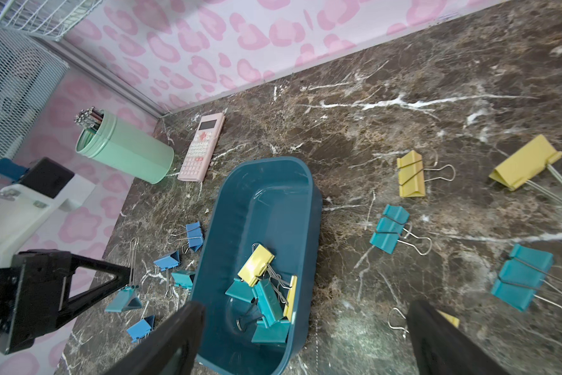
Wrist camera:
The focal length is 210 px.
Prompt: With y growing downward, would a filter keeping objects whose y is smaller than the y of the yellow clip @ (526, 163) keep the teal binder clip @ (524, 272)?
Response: no

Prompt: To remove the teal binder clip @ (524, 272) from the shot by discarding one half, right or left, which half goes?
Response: right

